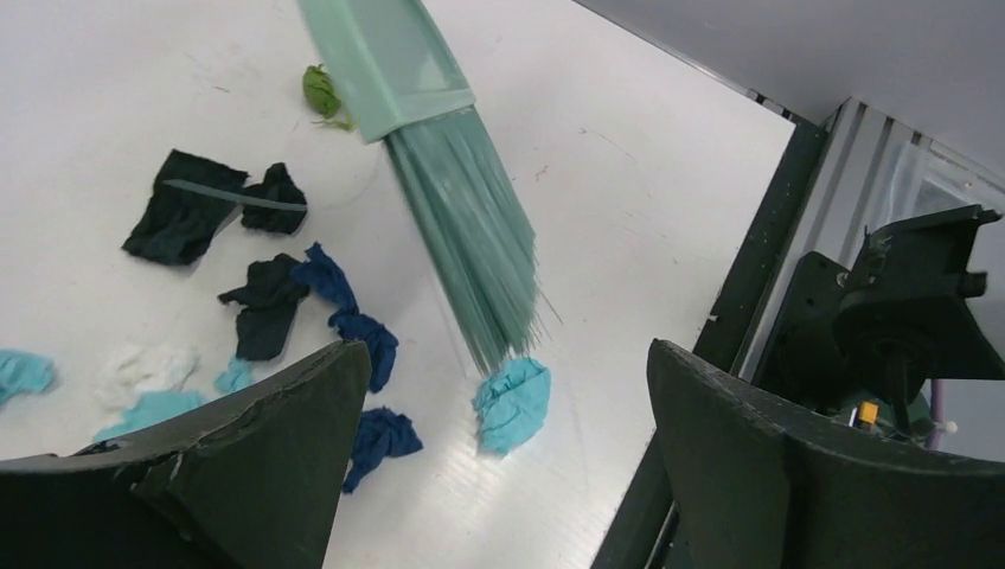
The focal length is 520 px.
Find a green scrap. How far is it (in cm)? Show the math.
Pixel: (326, 106)
Endpoints: (307, 67), (337, 127)
Span in the image = √((337 - 307)² + (127 - 67)²) = 67 px
True span ≈ 4.9 cm
Distance from the camera = focal length · true span / span in the image = 520 · 4.9 / 67 = 38.0 cm
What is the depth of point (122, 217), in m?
0.349
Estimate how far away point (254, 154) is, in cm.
38.4
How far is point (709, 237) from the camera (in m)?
0.415
